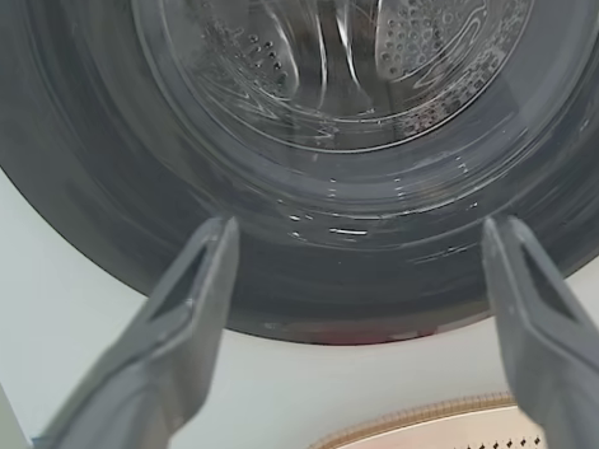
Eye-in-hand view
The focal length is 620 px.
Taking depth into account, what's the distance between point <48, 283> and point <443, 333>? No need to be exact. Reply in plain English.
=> The vector from point <48, 283> to point <443, 333> has a length of 30 centimetres.
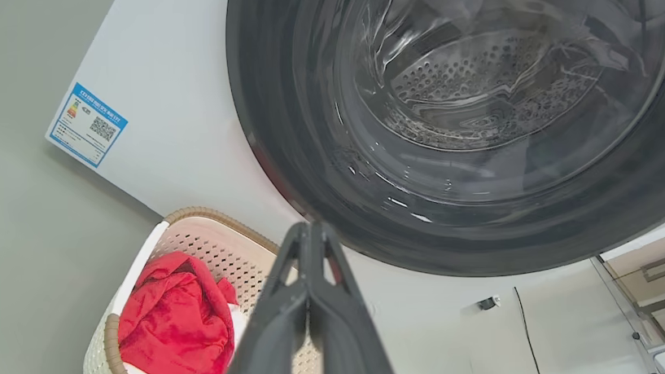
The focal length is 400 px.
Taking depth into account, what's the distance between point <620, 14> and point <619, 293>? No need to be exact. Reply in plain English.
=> The vector from point <620, 14> to point <619, 293> has a length of 399 centimetres.
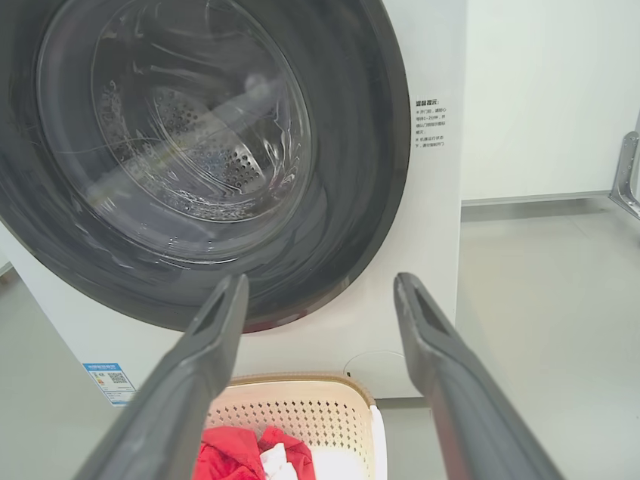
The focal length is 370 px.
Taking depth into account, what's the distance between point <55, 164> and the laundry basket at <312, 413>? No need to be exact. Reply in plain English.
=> The vector from point <55, 164> to the laundry basket at <312, 413> has a length of 47 centimetres.
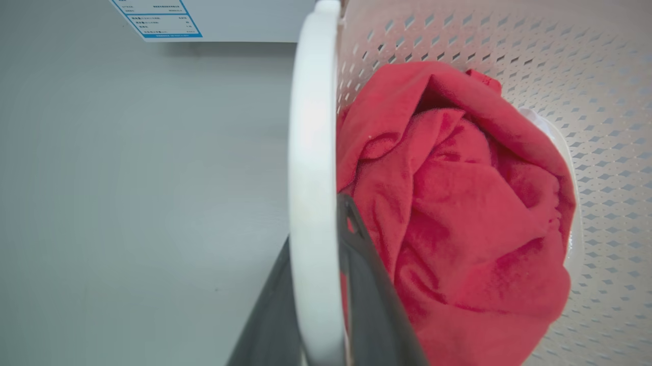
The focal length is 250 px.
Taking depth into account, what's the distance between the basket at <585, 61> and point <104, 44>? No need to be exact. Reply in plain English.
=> The vector from the basket at <585, 61> to point <104, 44> has a length of 43 centimetres.
